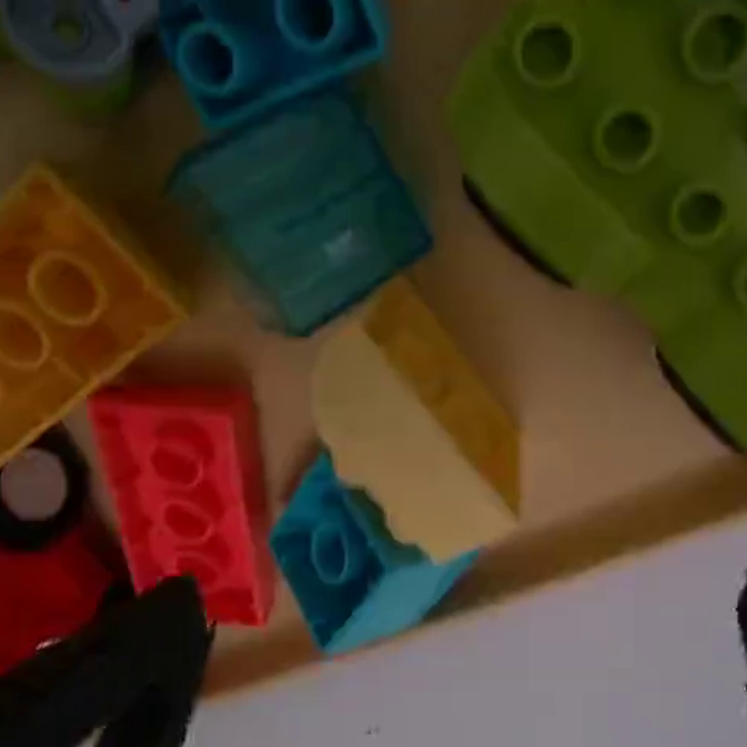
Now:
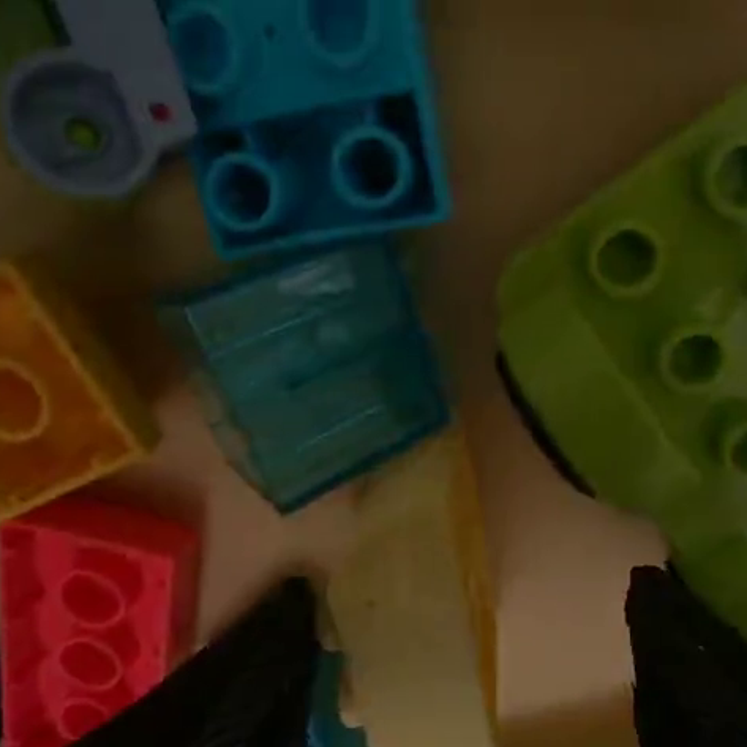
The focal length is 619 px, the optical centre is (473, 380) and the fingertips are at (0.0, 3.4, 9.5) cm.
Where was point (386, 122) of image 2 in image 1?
out of view
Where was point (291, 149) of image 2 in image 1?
[243, 17]
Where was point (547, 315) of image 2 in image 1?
[488, 119]
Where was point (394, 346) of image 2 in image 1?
[372, 185]
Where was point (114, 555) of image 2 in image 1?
[184, 423]
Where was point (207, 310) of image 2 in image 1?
[209, 168]
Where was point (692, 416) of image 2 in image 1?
[635, 191]
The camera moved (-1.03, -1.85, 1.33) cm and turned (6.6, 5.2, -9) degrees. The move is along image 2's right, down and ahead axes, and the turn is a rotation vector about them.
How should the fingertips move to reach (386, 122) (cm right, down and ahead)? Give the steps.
Same point in image 1: out of view, so can't triangulate
Estimated depth ≈ 7.7 cm
Right of the camera = (x - centre x) * depth / focal length = (386 - 473) * 7.7 / 619 = -1.1 cm
Down from the camera = (y - centre y) * depth / focal length = (122 - 380) * 7.7 / 619 = -3.2 cm
Offset = (right, down, depth) - fingertips = (-1.1, -3.2, 7.7) - (0.0, 3.4, 9.5) = (-1.1, -6.6, -1.8) cm
Would the fingertips close on that exact spot? no
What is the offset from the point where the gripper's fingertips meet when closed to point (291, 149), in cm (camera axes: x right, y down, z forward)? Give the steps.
Same point in image 1: (243, 17)
Lens distortion: small
With the camera's turn undone = (243, 17) rotated by (-6.6, -5.2, 9) degrees = (247, 63)
Shift in y = 63 - 149 = -86 px
Pixels from centre = 63 - 380 = -317 px
Depth = (focal length * move down - pixels from centre * move ahead) / shift = (619 * (-1.85) - (-317) * 1.33) / (-86) = (-1145.15 - (-421.61)) / (-86) = -723.54 / (-86) = 8.4 cm
Right of the camera = (x - centre x) * depth / focal length = (291 - 473) * 8.4 / 619 = -2.5 cm
Down from the camera = (y - centre y) * depth / focal length = (149 - 380) * 8.4 / 619 = -3.1 cm
Offset = (right, down, depth) - fingertips = (-2.5, -3.1, 8.4) - (0.0, 3.4, 9.5) = (-2.5, -6.5, -1.1) cm
Would the fingertips close on that exact spot? no
